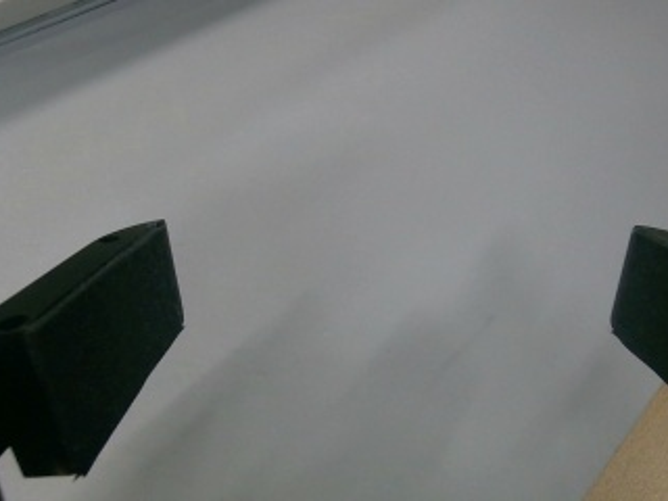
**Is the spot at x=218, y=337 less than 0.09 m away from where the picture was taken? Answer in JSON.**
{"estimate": false}

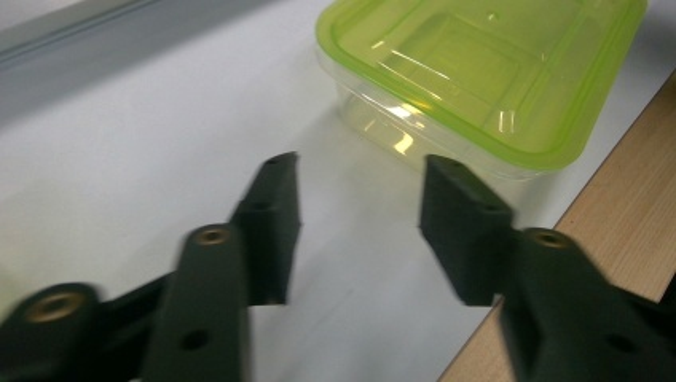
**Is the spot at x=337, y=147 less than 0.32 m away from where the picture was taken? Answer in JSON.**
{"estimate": true}

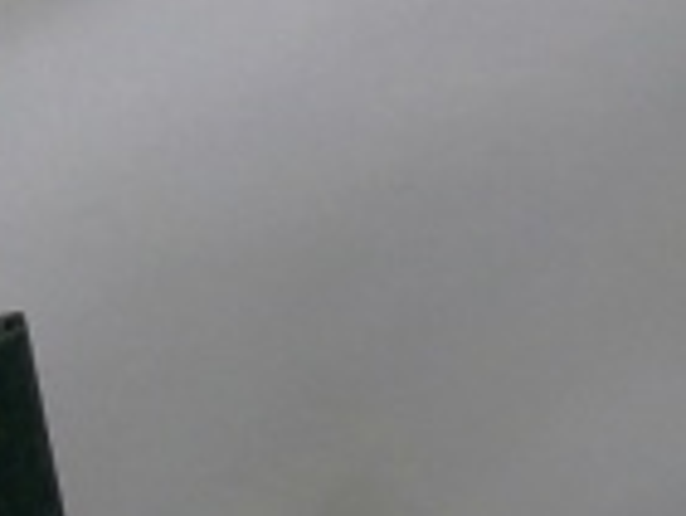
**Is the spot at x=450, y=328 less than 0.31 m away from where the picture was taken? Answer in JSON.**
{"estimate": true}

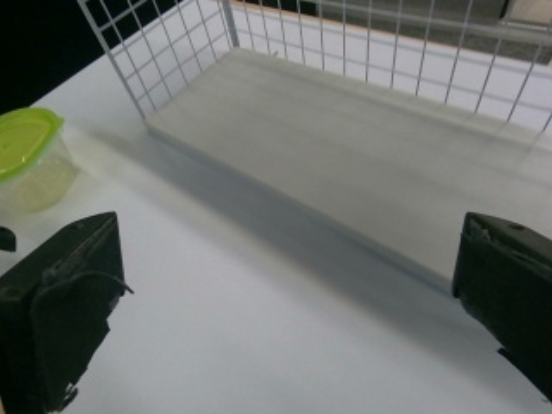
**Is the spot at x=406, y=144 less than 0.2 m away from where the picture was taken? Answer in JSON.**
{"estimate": false}

